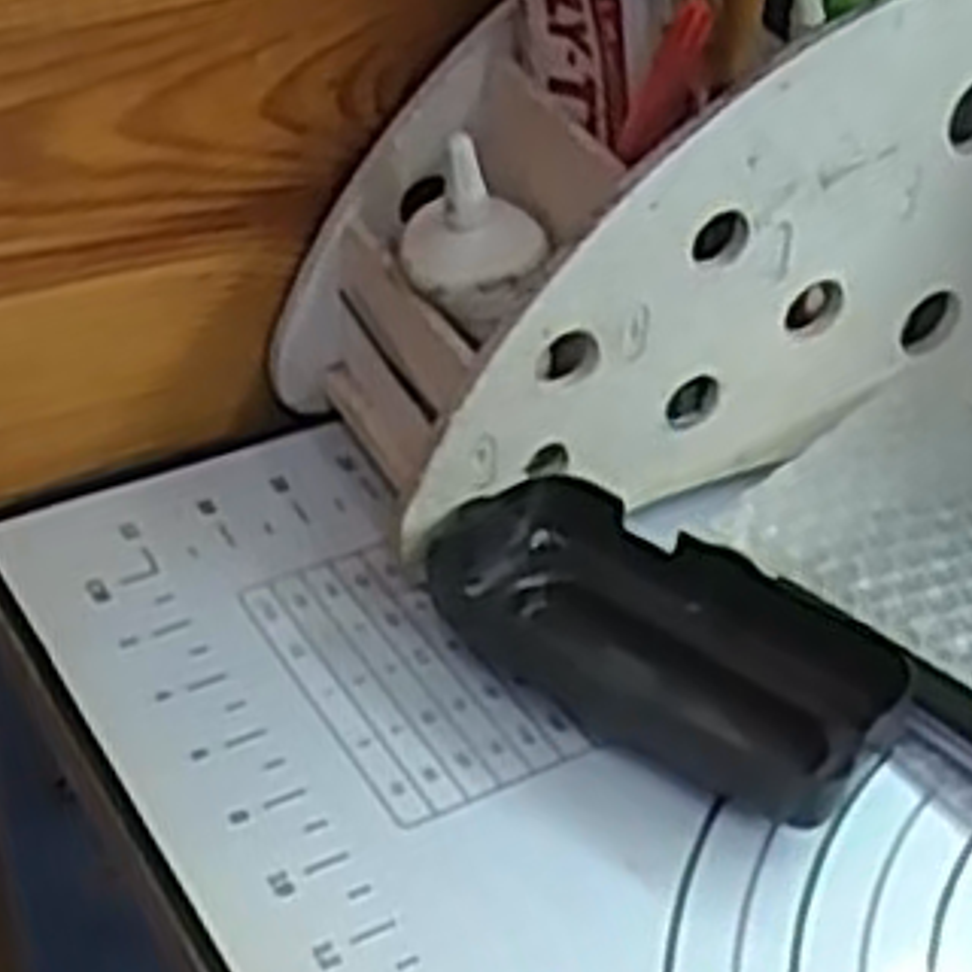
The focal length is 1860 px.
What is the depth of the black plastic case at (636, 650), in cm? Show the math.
Opposite edges: (431, 533), (881, 751)
Real span ≈ 11.5 cm
Span in pixels = sqrt((881 - 431)^2 + (751 - 533)^2) = 500 px
Depth = focal length * real span / span in pixels = 1860 * 11.5 / 500 = 42.8 cm
